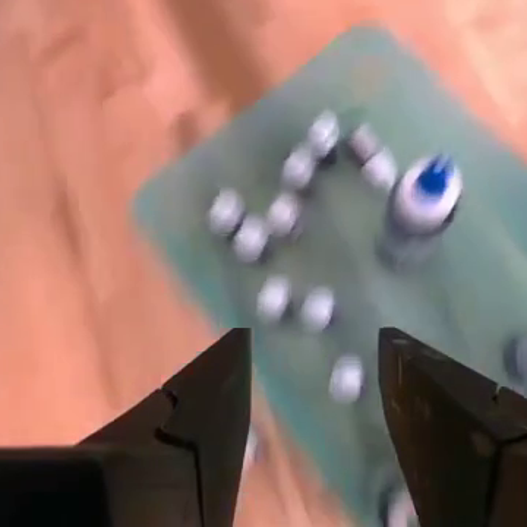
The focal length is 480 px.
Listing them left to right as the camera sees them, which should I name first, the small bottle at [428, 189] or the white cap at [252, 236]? The white cap.
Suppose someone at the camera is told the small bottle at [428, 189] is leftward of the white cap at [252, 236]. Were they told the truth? No.
